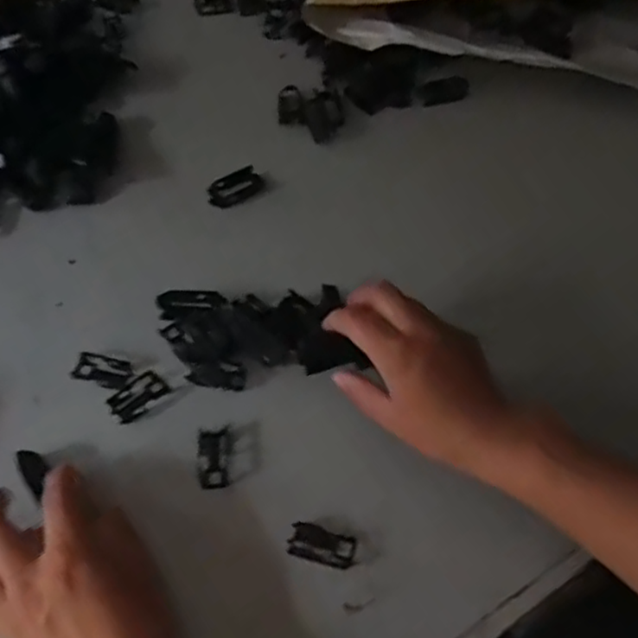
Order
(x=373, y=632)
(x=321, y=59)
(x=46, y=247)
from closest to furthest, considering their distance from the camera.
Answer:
1. (x=373, y=632)
2. (x=46, y=247)
3. (x=321, y=59)

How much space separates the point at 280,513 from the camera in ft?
1.397

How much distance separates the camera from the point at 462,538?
0.414 meters

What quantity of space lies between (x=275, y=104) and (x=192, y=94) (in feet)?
0.258

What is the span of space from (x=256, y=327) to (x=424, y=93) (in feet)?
1.060

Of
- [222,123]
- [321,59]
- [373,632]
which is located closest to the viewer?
[373,632]

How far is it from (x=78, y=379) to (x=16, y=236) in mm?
148

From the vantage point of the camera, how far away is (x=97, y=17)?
2.323 ft

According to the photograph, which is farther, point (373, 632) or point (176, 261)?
point (176, 261)

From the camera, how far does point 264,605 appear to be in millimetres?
398

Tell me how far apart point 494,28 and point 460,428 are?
502 mm

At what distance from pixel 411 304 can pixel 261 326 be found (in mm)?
121

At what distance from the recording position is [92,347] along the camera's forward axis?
0.492 metres

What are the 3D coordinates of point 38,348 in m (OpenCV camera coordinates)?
(-0.202, 0.021, 0.490)

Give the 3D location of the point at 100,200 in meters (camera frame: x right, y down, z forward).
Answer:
(-0.181, -0.099, 0.566)

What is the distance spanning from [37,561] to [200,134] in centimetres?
38.9

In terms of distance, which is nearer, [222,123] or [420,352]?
[420,352]

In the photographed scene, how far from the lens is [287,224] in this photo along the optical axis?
22.46 inches

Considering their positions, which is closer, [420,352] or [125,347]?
[420,352]

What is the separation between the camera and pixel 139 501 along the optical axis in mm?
422

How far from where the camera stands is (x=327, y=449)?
0.443 meters

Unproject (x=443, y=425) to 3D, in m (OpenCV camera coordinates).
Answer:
(0.074, 0.063, 0.403)

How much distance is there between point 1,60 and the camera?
1.981ft
